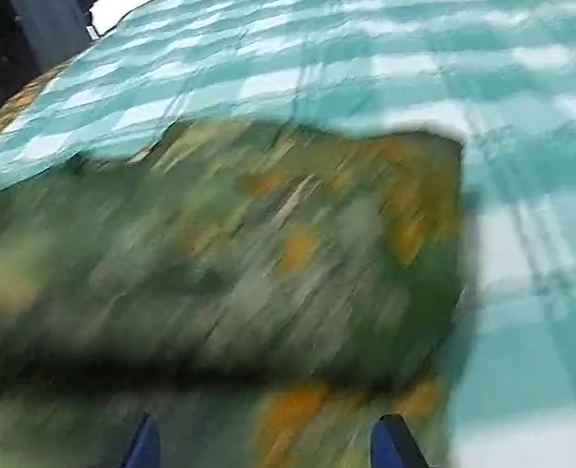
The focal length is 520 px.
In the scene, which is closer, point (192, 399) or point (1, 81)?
point (192, 399)

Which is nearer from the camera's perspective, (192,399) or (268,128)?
(192,399)

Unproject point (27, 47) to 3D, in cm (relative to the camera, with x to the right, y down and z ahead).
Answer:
(-126.2, -94.8, 219.6)

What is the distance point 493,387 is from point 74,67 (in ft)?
3.68

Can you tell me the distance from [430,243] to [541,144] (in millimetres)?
196

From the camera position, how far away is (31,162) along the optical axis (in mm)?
649

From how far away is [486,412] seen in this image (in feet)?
0.69

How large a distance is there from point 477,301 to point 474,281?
16 millimetres

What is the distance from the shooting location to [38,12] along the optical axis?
2.19m

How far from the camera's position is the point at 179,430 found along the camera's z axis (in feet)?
0.69

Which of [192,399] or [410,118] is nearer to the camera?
[192,399]

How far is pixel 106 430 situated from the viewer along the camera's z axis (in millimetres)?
222

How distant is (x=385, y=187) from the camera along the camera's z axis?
30.2 centimetres

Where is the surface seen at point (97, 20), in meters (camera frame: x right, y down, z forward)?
(-1.174, -1.371, 2.909)

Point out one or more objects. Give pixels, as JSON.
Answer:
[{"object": "garment", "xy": [188, 286]}]

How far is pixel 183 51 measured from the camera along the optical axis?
0.88m

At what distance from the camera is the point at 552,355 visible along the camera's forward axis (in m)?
0.23

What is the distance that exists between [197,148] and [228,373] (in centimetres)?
25.4
